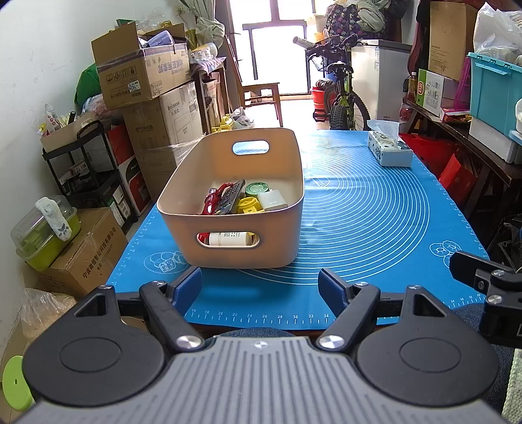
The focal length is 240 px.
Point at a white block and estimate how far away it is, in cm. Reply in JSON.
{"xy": [272, 200], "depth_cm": 43.8}
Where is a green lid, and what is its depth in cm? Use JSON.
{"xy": [257, 188], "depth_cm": 49.2}
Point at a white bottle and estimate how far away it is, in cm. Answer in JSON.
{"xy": [228, 239], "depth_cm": 36.5}
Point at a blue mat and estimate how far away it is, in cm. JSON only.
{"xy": [375, 212], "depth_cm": 42.9}
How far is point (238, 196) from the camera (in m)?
0.432
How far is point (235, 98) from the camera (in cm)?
208.0
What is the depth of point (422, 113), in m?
1.020
